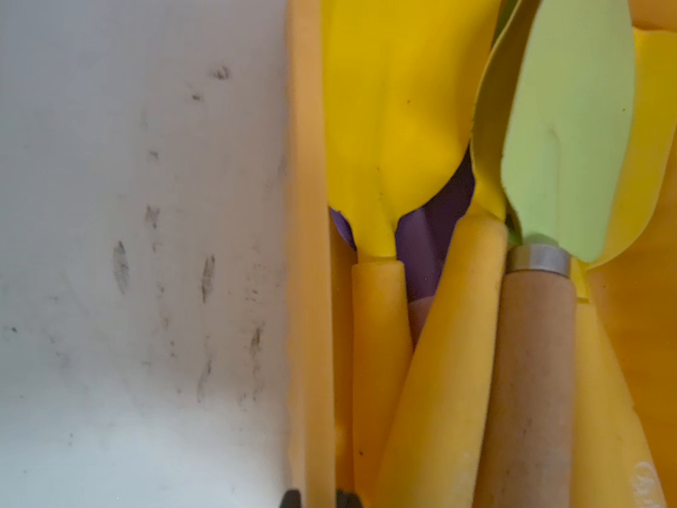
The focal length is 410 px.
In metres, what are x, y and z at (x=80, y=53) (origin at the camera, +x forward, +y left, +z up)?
(0.126, 0.078, 0.056)

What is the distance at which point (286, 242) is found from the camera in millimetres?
142

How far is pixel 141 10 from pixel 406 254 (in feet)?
0.367

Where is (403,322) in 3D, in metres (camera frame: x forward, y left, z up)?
(0.131, -0.021, -0.021)

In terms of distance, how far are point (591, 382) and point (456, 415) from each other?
5.4 cm

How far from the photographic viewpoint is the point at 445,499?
0.334ft

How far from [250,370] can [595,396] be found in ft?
0.369

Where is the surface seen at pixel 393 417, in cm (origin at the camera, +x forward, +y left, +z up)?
(12.4, -1.7, -4.7)

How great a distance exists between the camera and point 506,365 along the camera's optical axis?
119 millimetres

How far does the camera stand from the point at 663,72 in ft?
0.502

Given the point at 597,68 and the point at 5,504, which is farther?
the point at 597,68

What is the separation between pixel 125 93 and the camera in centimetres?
13.0

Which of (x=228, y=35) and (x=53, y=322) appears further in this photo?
(x=228, y=35)

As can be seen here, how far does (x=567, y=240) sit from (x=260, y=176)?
0.107 metres

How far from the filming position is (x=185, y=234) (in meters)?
0.132

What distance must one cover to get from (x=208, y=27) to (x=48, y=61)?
49 millimetres

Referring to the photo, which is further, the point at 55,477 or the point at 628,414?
the point at 628,414

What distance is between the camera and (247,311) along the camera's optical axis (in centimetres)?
13.6

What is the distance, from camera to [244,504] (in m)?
0.130

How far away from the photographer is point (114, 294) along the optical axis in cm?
12.4

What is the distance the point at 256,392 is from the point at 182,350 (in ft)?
0.091
